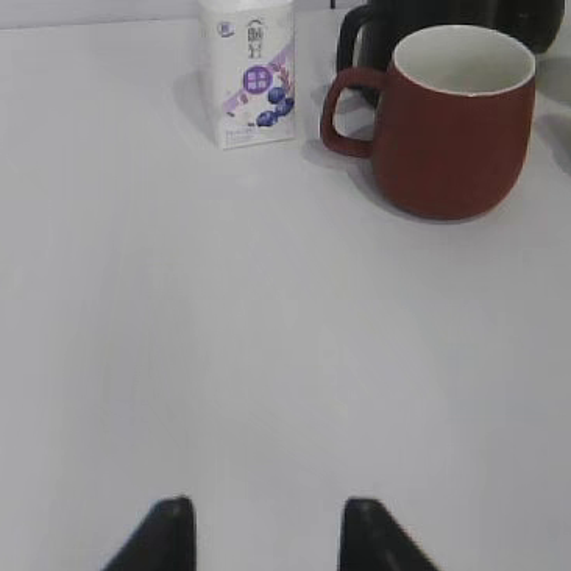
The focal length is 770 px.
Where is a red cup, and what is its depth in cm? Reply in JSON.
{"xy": [446, 148], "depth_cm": 41.1}
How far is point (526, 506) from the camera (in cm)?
32.7
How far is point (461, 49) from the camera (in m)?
0.448
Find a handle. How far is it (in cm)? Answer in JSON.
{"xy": [353, 77], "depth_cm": 45.1}
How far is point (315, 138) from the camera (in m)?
0.524
